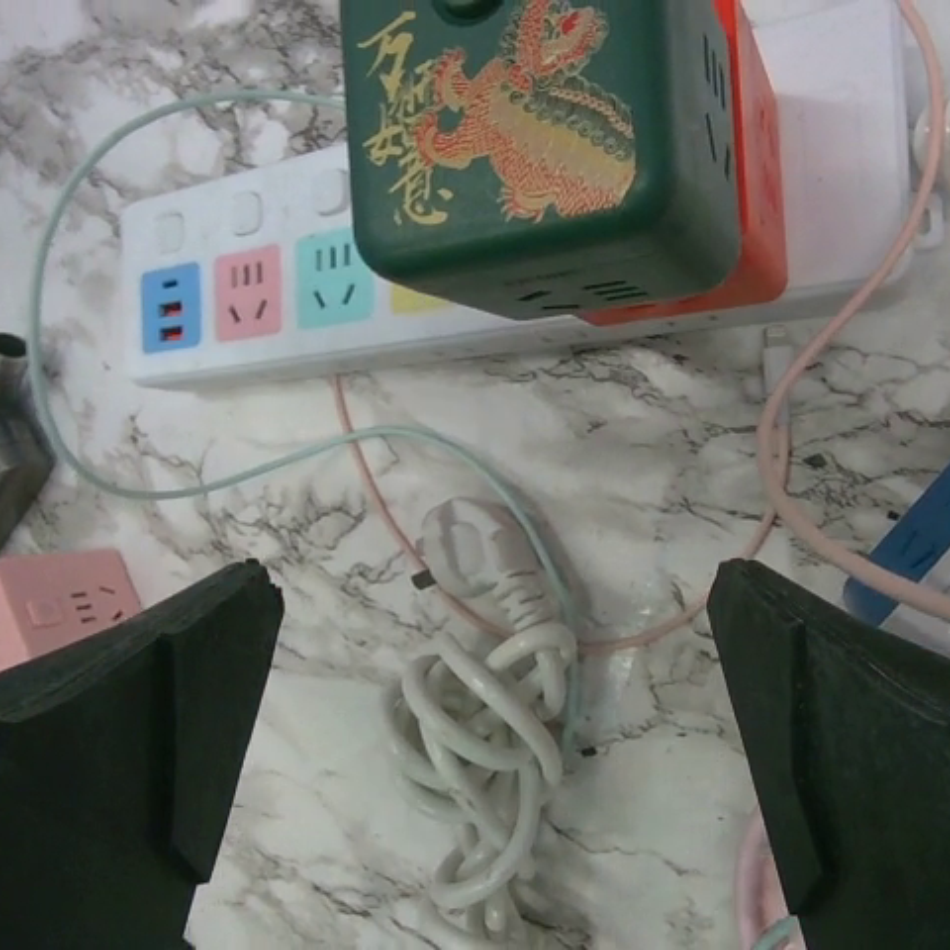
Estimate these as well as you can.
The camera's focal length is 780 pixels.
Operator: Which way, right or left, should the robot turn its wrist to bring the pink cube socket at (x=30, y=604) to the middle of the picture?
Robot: left
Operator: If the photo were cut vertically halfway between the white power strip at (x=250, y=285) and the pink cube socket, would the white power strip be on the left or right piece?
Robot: right
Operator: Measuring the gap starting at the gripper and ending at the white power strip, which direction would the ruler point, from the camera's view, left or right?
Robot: left
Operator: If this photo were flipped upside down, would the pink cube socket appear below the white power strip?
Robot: no
